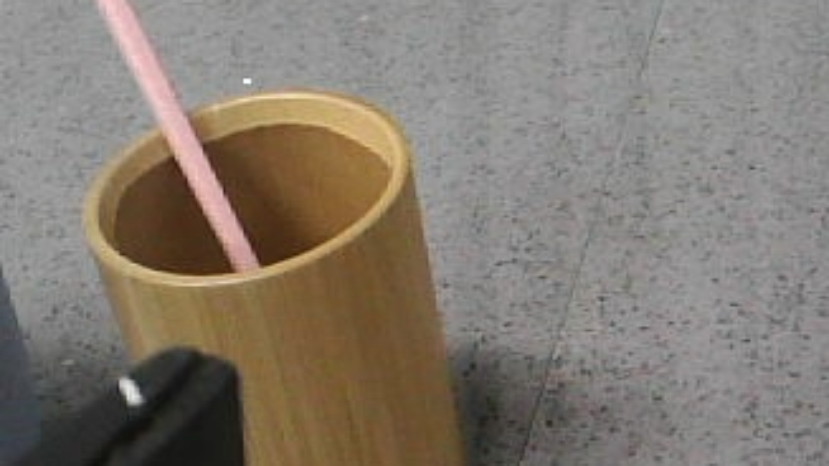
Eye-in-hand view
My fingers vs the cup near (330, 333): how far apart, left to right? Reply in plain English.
The left-right offset of the cup near (330, 333) with respect to the end effector is 7.0 centimetres to the left.
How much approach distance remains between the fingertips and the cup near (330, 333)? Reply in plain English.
The forward distance from the fingertips along the approach axis to the cup near (330, 333) is 16.7 centimetres.
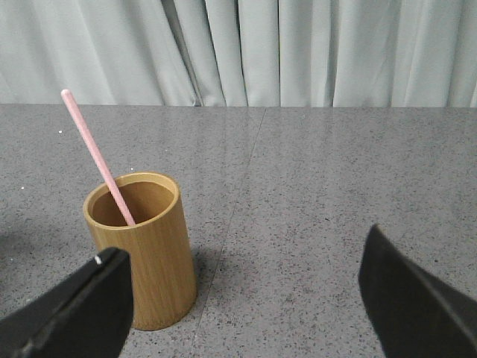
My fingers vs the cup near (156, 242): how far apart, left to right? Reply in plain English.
The left-right offset of the cup near (156, 242) with respect to the end effector is 7.0 centimetres to the left.
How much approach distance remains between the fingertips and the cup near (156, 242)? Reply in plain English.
The forward distance from the fingertips along the approach axis to the cup near (156, 242) is 16.6 centimetres.
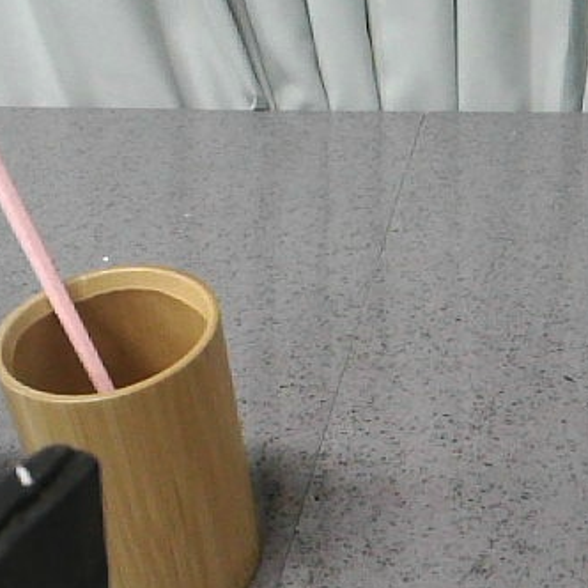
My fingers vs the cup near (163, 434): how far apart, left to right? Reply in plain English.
The left-right offset of the cup near (163, 434) with respect to the end effector is 7.0 centimetres to the left.
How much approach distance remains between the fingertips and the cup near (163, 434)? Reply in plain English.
The forward distance from the fingertips along the approach axis to the cup near (163, 434) is 16.6 centimetres.
